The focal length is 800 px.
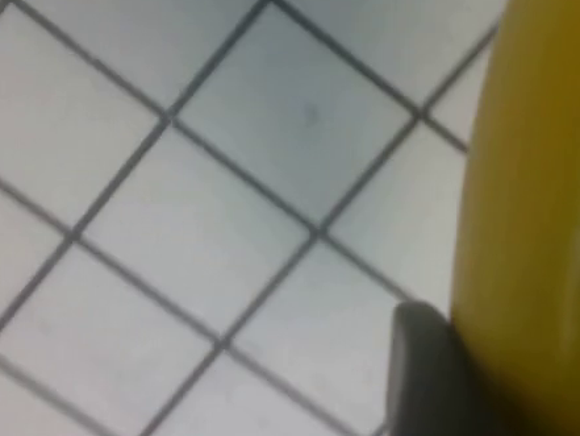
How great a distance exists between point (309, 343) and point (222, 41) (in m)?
0.080

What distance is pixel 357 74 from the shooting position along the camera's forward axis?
7.85 inches

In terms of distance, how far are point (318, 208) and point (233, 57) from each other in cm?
4.4

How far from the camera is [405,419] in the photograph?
0.280 ft

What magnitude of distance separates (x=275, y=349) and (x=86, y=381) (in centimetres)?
5.0

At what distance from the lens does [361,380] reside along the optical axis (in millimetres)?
211

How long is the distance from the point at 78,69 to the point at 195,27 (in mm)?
31

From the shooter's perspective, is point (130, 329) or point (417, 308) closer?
point (417, 308)

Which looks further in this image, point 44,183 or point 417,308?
point 44,183

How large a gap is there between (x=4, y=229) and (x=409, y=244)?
0.339ft

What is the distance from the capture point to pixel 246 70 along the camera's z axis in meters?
0.198

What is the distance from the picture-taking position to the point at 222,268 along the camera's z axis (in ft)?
0.674

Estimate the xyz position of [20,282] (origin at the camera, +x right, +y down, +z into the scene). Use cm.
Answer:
(-6.9, 1.7, 20.4)

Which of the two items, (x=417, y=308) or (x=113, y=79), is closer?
(x=417, y=308)

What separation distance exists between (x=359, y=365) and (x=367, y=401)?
1.0 centimetres

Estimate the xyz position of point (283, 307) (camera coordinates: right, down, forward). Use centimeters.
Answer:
(-0.2, 2.3, 20.7)

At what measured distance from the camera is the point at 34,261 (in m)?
0.203

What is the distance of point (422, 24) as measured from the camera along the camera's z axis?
0.652 feet

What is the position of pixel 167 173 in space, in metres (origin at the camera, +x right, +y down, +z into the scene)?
(-0.031, -0.011, 0.201)

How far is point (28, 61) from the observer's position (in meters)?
0.196

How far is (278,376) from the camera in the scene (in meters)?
0.210
